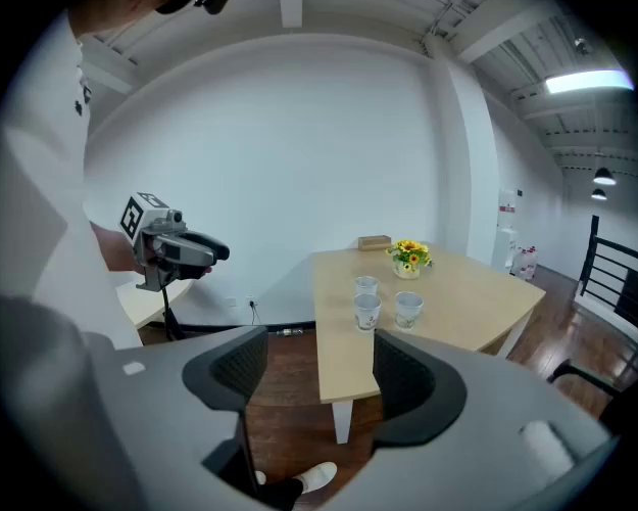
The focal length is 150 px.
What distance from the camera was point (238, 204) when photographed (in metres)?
1.073

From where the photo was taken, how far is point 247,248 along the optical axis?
3.850 ft

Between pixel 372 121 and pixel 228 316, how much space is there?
2.150 m

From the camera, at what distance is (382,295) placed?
21.46 inches

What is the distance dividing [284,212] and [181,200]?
93.5 centimetres

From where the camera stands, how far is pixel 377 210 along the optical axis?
1.150 m

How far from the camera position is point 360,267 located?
832mm

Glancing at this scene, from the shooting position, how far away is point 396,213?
1.165 metres

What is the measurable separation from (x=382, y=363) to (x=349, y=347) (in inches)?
12.39

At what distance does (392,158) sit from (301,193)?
77.6cm

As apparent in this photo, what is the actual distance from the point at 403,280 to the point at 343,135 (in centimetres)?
108.2

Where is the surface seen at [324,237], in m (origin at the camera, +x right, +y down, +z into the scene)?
(0.040, -0.139, 1.188)

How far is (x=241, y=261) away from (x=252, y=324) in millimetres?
665

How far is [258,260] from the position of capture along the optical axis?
120.6 centimetres

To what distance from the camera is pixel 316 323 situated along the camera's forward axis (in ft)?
1.454

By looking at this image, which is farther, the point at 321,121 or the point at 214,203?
the point at 214,203

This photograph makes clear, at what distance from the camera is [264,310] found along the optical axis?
134.3cm

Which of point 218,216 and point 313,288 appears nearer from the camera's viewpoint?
point 313,288

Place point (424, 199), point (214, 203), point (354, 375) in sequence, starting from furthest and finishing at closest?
point (424, 199) > point (214, 203) > point (354, 375)

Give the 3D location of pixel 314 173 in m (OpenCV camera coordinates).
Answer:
(-0.030, -0.602, 1.048)

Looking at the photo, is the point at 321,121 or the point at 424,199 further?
the point at 424,199

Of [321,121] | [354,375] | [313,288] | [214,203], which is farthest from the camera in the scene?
[214,203]

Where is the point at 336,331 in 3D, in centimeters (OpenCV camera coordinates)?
(4.8, 21.2, 40.2)
